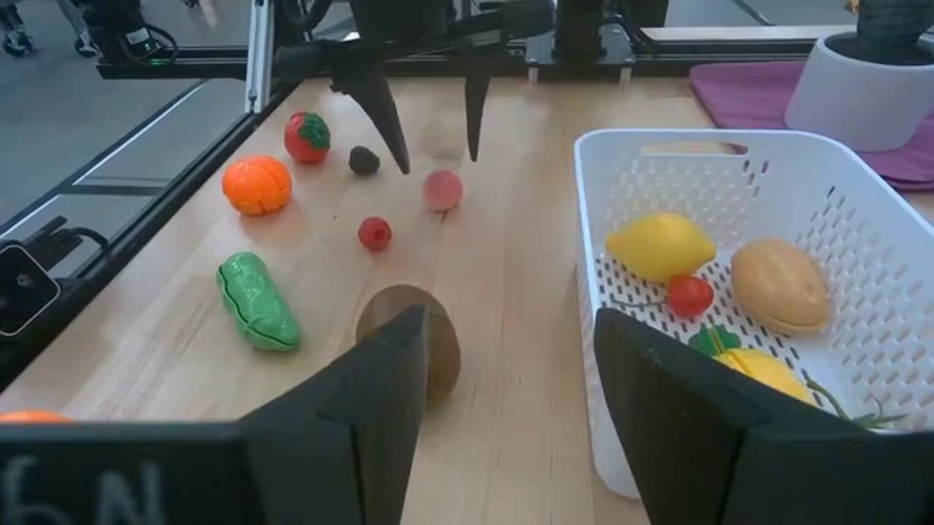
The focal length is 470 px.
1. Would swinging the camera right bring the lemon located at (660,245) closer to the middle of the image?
Yes.
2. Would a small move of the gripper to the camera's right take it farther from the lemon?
No.
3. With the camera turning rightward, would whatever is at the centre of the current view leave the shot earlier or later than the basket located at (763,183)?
Earlier.
